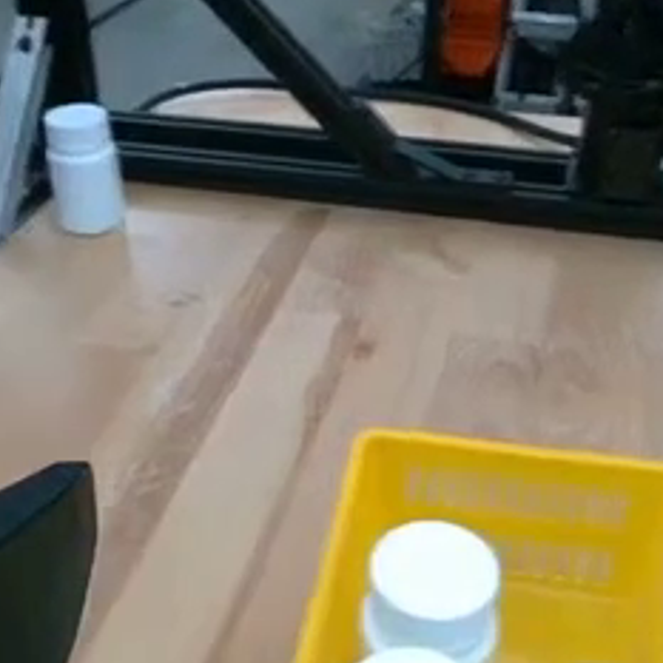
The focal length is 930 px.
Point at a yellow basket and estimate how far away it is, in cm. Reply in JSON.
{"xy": [587, 519], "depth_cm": 31.8}
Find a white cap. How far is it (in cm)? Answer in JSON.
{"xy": [436, 567], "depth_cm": 25.4}
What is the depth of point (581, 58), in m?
0.516
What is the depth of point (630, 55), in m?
0.489
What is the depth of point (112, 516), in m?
0.371
